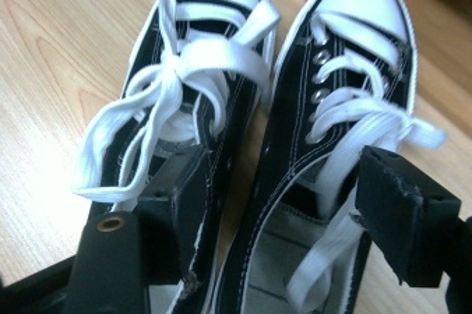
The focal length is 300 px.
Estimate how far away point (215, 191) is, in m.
0.134
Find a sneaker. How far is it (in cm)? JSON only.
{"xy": [214, 18], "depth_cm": 17.4}
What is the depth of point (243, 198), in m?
0.196
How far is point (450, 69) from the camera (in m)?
0.229
